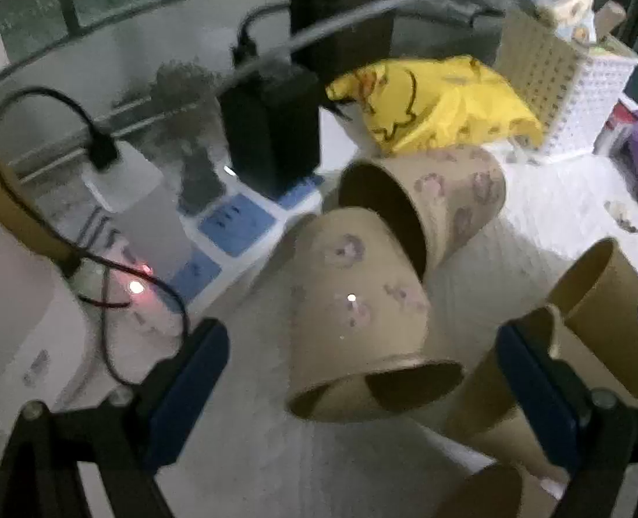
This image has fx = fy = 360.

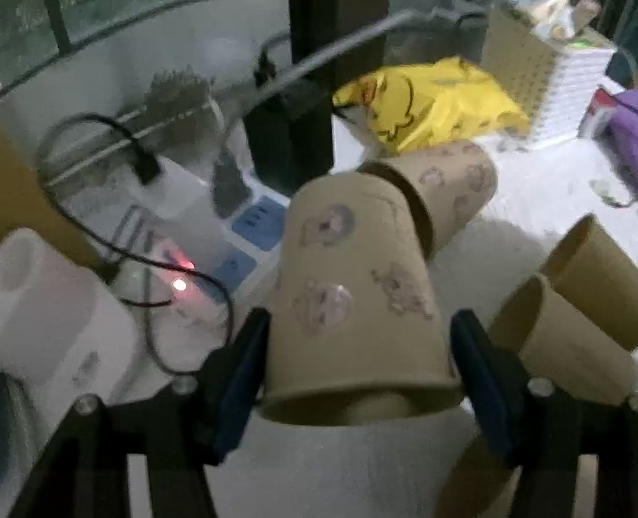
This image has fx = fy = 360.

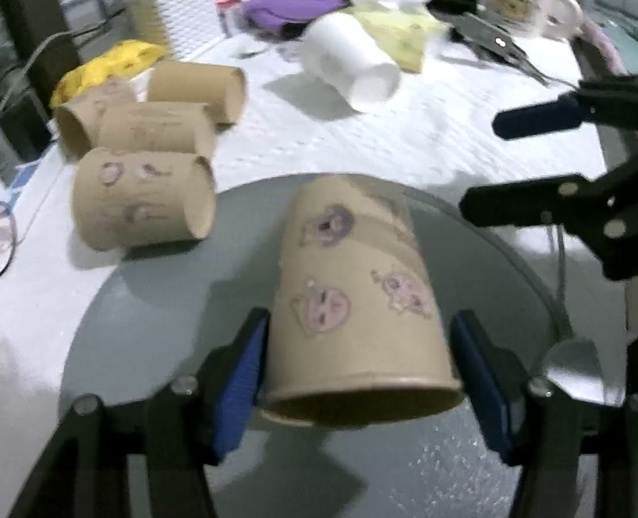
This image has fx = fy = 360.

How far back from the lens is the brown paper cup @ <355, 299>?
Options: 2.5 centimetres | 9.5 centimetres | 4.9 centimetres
9.5 centimetres

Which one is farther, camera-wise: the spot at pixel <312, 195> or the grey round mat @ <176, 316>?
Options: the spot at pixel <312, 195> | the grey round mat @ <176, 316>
the grey round mat @ <176, 316>

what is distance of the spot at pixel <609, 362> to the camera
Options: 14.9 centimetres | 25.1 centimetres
14.9 centimetres

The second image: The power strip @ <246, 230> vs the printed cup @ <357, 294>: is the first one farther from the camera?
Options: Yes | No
Yes

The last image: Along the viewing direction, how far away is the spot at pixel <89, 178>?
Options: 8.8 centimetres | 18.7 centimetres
18.7 centimetres

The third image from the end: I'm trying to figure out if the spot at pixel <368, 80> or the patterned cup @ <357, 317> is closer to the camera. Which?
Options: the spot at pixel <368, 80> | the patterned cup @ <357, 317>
the patterned cup @ <357, 317>

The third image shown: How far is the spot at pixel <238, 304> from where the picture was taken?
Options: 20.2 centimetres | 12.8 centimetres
20.2 centimetres

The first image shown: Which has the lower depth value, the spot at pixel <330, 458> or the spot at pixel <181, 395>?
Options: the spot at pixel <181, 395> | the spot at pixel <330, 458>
the spot at pixel <181, 395>

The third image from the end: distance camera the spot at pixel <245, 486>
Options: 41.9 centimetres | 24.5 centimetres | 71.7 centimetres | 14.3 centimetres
14.3 centimetres

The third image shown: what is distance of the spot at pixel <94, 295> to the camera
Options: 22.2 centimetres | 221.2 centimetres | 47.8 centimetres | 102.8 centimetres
22.2 centimetres

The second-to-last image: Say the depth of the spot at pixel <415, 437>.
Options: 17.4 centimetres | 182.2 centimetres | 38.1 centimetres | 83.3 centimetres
17.4 centimetres

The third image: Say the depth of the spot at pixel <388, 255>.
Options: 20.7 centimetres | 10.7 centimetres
10.7 centimetres

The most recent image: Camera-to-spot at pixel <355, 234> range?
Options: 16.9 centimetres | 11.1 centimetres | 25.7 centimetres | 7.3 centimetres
11.1 centimetres

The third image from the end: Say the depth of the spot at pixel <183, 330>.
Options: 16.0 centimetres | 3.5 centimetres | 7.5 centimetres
16.0 centimetres

